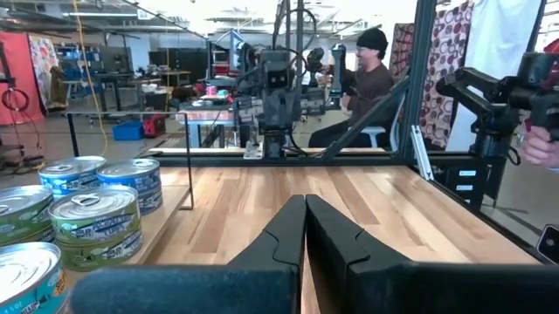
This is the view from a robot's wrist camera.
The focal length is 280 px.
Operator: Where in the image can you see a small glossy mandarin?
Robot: This image doesn't seem to have a small glossy mandarin in it.
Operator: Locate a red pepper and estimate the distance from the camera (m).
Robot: The camera can't see the red pepper from here.
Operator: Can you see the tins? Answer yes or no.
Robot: yes
